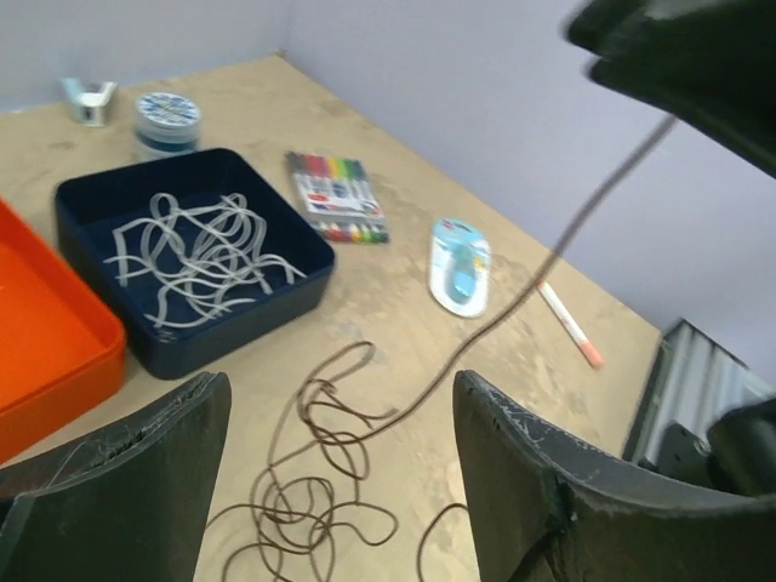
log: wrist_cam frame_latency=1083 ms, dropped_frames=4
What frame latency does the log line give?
1083 ms

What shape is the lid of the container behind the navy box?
Round

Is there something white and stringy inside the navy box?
Yes, there is.

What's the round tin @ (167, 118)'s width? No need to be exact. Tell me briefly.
61 millimeters wide.

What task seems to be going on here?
A brown cord is being lifted from a loose tangle on the table.

